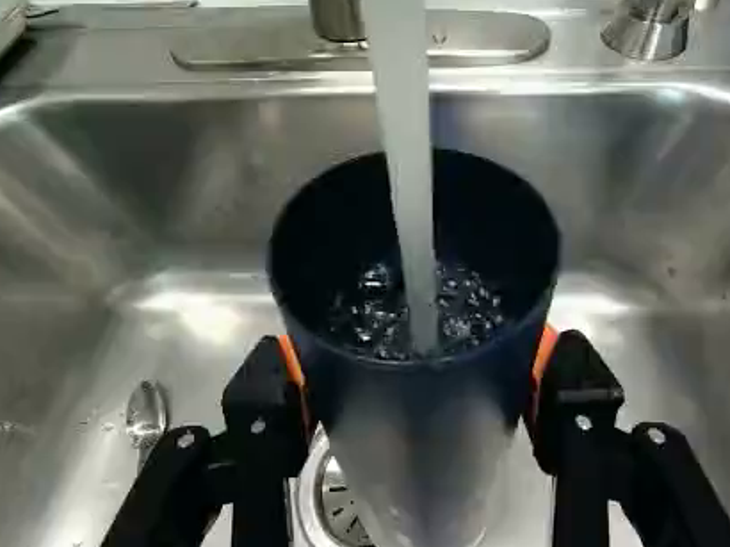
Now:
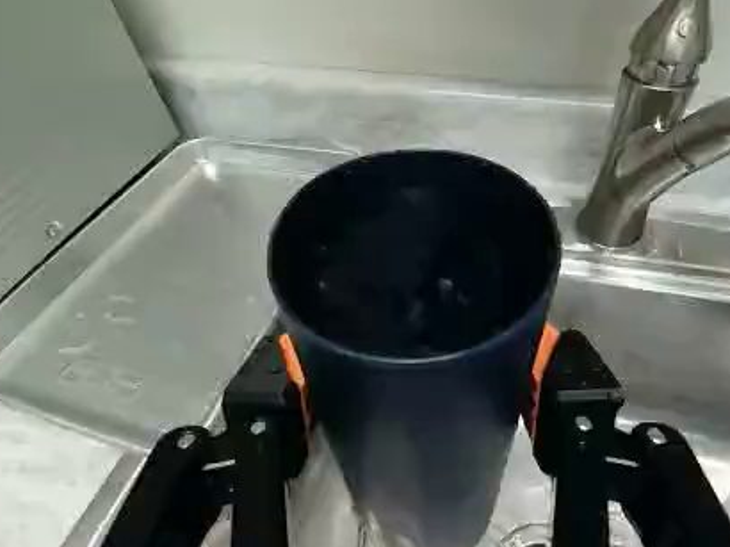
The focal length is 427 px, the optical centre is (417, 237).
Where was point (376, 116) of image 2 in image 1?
out of view
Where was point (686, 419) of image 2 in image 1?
hidden
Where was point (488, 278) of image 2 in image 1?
moved
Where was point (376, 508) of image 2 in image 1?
moved
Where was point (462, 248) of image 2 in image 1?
moved
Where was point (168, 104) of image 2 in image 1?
out of view
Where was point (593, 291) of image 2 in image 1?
[344, 111]
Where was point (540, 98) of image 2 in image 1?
out of view
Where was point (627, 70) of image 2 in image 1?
out of view
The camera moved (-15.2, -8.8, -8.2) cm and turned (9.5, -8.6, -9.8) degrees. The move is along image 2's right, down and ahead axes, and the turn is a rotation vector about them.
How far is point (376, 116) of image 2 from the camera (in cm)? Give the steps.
In image 1: out of view, so can't triangulate
Depth ≈ 46.8 cm
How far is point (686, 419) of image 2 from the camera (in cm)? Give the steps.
In image 1: hidden, so can't triangulate
Depth ≈ 44.9 cm
